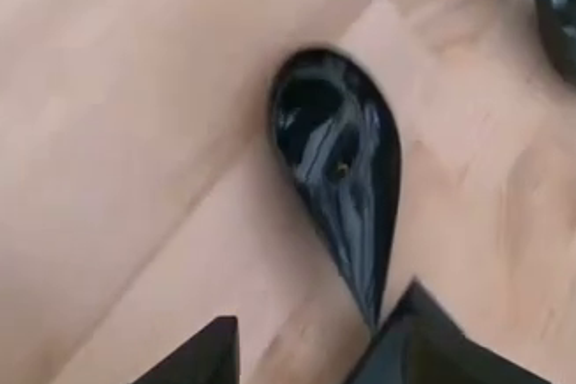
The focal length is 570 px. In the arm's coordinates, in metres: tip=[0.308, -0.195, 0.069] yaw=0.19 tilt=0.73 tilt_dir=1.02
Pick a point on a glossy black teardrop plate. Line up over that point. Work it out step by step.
Glossy black teardrop plate: pixel (332, 127)
Spot straight below the gripper: (183, 345)
Error right in the picture ≈ 0.042 m
Error up in the picture ≈ 0.069 m
Picture right, in the arm's axes = (cos(yaw), sin(yaw)) = (cos(0.19), sin(0.19)) = (0.982, 0.189)
Picture up, in the arm's axes = (-sin(yaw), cos(yaw)) = (-0.189, 0.982)
Move = error right × picture right + error up × picture up = 0.042 × (0.982, 0.189) + 0.069 × (-0.189, 0.982) = (0.028, 0.076) m
New position = tip + move = (0.308, -0.195) + (0.028, 0.076) = (0.336, -0.119) m
Length of the move = √(0.028² + 0.076²) = 0.081 m
Lined up before moving (within 0.02 m)? 0.081 ≥ 0.02, so no
